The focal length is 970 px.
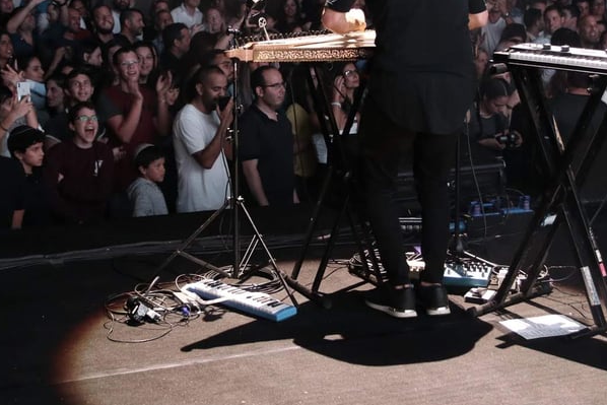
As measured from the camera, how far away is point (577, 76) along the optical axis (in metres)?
5.24

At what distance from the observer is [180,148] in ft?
14.7

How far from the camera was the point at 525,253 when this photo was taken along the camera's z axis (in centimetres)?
318

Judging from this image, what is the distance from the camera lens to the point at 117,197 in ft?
14.6

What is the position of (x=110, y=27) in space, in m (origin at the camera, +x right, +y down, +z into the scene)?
(-1.34, -1.21, 6.68)

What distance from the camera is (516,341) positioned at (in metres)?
2.92

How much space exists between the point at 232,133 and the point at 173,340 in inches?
30.4

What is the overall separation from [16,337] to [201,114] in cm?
175

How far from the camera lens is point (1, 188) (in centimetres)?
397

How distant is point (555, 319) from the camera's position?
10.2 feet

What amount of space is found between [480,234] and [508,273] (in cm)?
100

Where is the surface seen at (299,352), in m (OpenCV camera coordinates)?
(-0.01, 0.44, 2.86)

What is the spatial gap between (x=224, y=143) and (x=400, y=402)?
6.97 ft

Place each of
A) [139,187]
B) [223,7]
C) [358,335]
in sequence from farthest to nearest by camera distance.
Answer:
[223,7] → [139,187] → [358,335]

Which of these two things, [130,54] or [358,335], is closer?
[358,335]

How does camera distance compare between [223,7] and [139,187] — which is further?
[223,7]

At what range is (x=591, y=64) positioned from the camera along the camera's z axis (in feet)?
9.10

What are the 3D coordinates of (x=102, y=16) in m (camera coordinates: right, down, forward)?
(-1.37, -1.27, 6.58)

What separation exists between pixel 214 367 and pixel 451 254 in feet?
4.19

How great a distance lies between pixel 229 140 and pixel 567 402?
2.37 metres

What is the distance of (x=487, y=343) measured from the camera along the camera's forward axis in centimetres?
290

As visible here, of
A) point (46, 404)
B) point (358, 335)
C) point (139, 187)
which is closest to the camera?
point (46, 404)

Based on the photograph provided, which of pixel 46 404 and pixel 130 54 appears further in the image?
pixel 130 54
